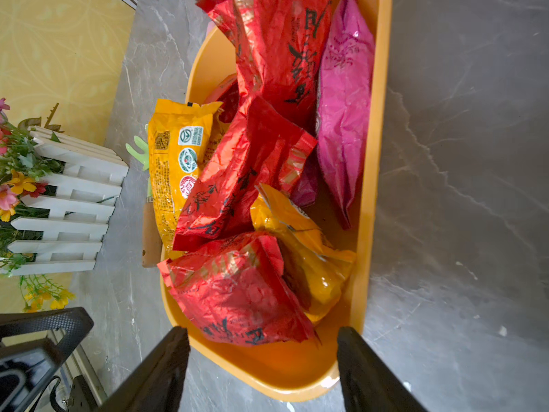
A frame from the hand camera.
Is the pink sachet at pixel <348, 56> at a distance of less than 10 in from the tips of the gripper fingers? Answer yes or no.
yes
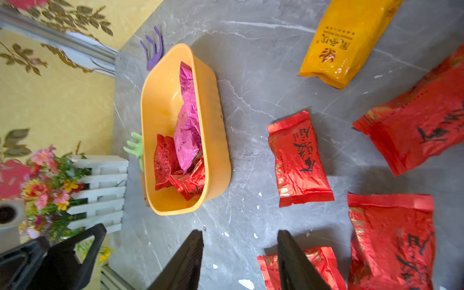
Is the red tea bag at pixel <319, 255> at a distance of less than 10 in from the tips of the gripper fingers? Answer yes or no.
yes
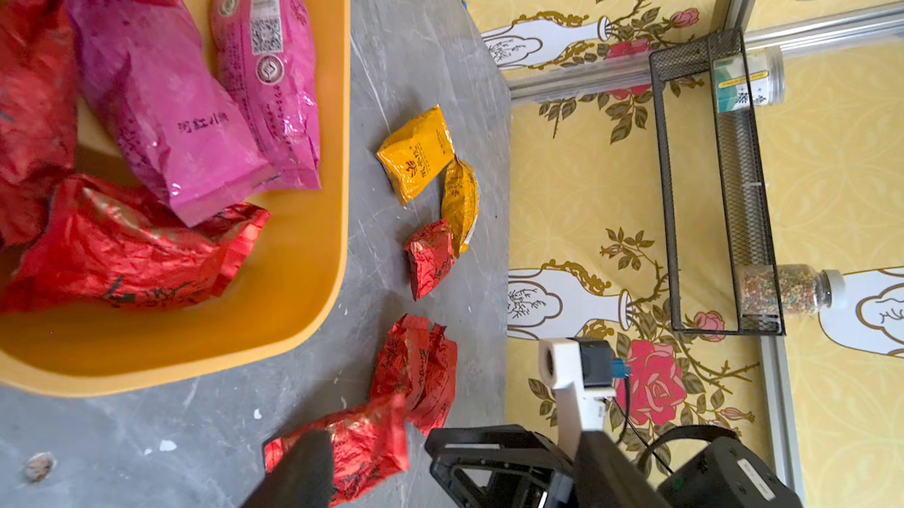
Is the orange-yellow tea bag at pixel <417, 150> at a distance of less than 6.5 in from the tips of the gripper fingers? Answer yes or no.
no
